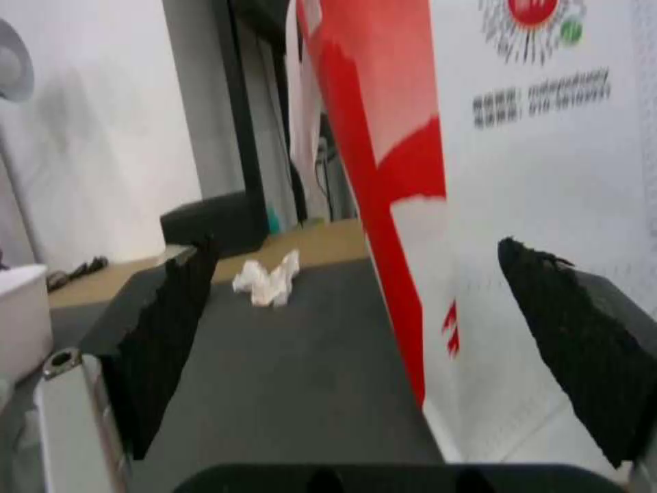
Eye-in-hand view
If I'm looking through this camera, how far away is the tissue @ (268, 281)?
Answer: Depth: 50.4 centimetres.
If I'm looking through this camera, how far away is the spot at pixel (293, 436)?
Answer: Depth: 26.8 centimetres.
If I'm looking through this camera, how far away is the spot at pixel (202, 381)?
Answer: Depth: 35.6 centimetres.
If I'm looking through this camera, how far away is the takeout bag @ (493, 172)?
Answer: Depth: 15.9 centimetres.
If I'm looking through this camera, how far away is the spot at pixel (302, 424)?
Answer: Depth: 27.8 centimetres.
If I'm looking through this camera, how far away is the spot at pixel (106, 202)?
Answer: Depth: 90.9 centimetres.
What's the range from the camera to the spot at pixel (421, 157)?
Answer: 16.8 centimetres or so.
